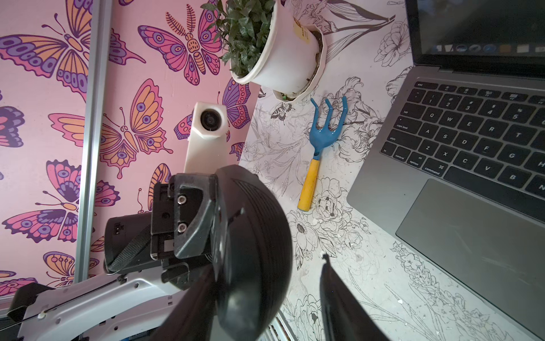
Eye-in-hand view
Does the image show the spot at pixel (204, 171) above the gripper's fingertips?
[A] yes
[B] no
[A] yes
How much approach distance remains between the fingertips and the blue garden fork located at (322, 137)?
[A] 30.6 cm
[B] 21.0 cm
[A] 30.6 cm
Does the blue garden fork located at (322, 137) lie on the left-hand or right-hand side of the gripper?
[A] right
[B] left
[A] right
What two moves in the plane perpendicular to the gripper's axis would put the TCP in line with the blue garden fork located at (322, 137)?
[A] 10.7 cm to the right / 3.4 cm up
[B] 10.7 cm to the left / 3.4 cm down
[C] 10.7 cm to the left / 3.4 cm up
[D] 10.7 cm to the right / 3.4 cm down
[D] 10.7 cm to the right / 3.4 cm down
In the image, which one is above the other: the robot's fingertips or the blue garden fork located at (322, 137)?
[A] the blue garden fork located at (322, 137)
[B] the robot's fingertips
[A] the blue garden fork located at (322, 137)
